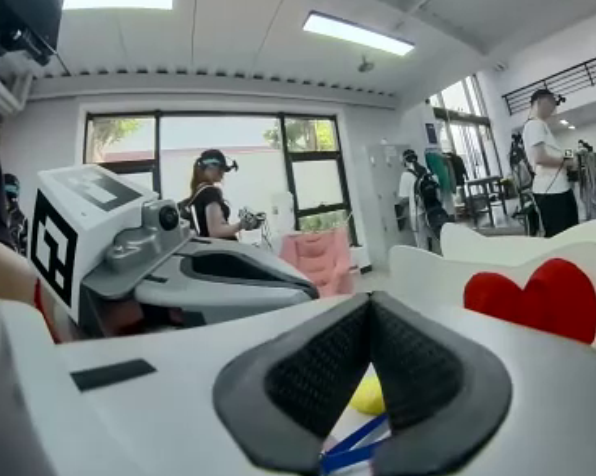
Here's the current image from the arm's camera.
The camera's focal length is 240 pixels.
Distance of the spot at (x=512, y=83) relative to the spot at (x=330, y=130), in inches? 267 in
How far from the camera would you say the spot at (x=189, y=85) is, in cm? 273 cm
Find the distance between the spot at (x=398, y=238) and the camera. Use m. 3.48 m
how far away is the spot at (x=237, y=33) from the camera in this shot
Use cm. 202 cm
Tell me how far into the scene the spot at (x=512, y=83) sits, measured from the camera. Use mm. 4683 mm
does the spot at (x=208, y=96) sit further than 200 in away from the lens nope
